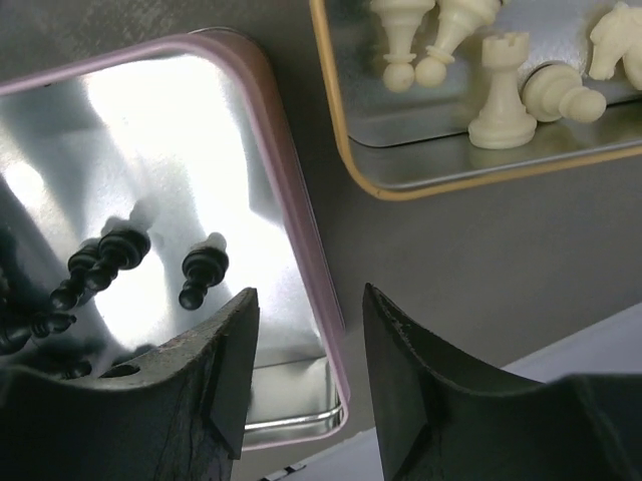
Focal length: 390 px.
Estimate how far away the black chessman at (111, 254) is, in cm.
18.5
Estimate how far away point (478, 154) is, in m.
0.148
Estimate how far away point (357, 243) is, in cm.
20.3
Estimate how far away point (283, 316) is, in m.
0.224
